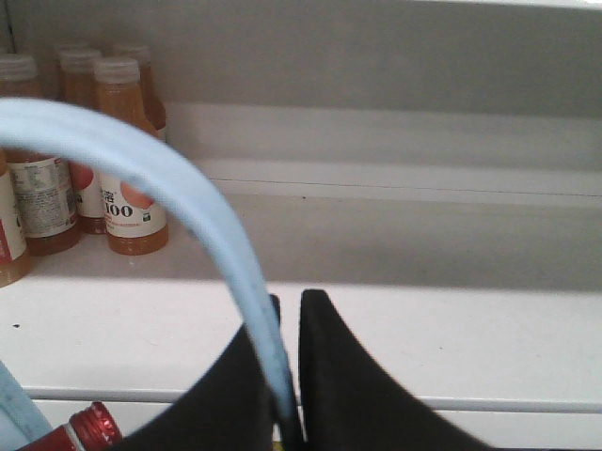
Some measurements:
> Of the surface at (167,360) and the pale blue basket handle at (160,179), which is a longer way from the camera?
the surface at (167,360)
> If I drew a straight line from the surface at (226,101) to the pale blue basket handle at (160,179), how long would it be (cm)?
approximately 53.9cm
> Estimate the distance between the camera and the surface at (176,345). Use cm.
approximately 38.7cm
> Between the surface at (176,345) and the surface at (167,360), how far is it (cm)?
approximately 1.6cm
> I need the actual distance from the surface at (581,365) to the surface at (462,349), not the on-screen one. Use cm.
approximately 10.1cm
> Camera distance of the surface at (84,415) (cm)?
approximately 21.4cm
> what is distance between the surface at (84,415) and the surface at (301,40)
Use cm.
approximately 48.2cm
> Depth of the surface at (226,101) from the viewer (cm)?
approximately 60.2cm
